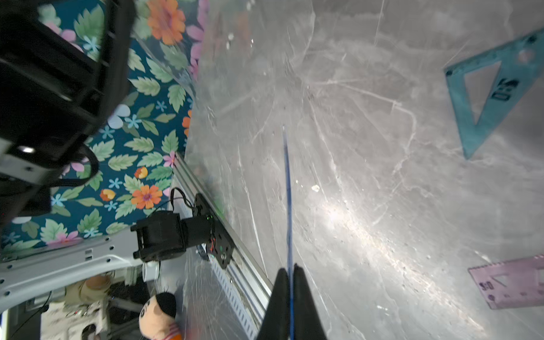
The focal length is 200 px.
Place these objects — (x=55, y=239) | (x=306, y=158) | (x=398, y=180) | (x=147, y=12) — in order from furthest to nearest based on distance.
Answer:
(x=55, y=239) > (x=147, y=12) > (x=306, y=158) > (x=398, y=180)

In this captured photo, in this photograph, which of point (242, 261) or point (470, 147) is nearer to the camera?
point (470, 147)

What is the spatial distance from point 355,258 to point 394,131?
0.14 meters

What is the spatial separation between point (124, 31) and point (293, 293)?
0.482ft

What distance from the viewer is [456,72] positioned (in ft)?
0.54

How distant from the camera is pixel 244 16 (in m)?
0.39

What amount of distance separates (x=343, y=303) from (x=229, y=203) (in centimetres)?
28.8

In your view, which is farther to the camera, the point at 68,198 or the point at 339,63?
the point at 68,198

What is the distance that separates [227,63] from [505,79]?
0.44m

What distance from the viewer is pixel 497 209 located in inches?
5.82

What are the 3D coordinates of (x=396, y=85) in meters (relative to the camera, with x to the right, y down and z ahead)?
(0.131, -0.083, 0.199)

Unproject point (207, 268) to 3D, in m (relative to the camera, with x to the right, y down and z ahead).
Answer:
(-0.164, 0.238, 0.536)

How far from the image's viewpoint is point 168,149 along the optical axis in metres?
0.70

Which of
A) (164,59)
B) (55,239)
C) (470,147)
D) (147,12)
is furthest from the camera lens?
(55,239)

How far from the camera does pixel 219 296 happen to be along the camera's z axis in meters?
0.49

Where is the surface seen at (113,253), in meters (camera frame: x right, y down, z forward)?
(-0.275, 0.135, 0.371)

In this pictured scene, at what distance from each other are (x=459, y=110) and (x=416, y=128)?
0.112 feet

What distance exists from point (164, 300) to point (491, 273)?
0.84m

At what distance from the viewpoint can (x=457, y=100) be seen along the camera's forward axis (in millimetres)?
164

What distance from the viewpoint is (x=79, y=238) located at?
67.1cm

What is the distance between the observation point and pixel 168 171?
73.2cm

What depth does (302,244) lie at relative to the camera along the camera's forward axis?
298mm

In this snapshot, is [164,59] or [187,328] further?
[187,328]
